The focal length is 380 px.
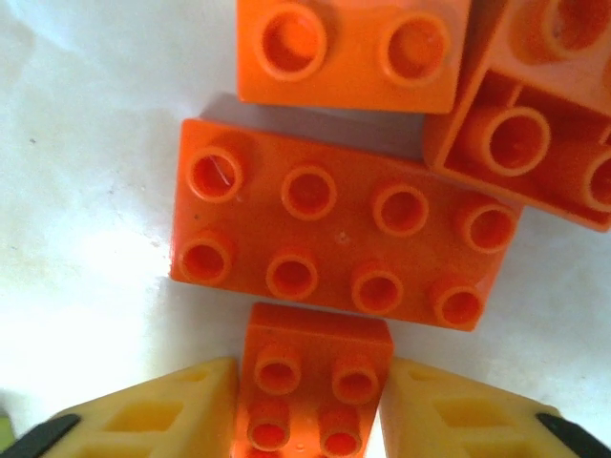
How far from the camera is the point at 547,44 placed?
49 millimetres

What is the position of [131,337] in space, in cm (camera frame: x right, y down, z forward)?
(-4.1, 2.5, 8.8)

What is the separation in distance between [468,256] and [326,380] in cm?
4.0

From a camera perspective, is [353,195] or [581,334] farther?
[581,334]

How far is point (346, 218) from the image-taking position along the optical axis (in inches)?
2.61

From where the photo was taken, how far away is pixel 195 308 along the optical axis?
0.281 feet

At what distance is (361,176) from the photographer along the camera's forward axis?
0.209ft

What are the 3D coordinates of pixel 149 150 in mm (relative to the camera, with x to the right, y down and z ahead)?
(-31, -16, 74)

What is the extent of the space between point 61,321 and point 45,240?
0.020 metres

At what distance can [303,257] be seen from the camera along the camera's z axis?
0.220 feet

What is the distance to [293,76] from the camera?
48 millimetres

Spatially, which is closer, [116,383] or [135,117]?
[135,117]

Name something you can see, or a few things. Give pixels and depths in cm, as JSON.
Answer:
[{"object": "small orange brick", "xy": [315, 377], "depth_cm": 8.2}, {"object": "long orange brick", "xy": [344, 248], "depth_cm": 6.9}]

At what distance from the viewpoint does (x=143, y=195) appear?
77 mm

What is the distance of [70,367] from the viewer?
0.092 meters

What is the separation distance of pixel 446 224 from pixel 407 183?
0.035 ft

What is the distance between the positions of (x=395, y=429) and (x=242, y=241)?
0.050 meters
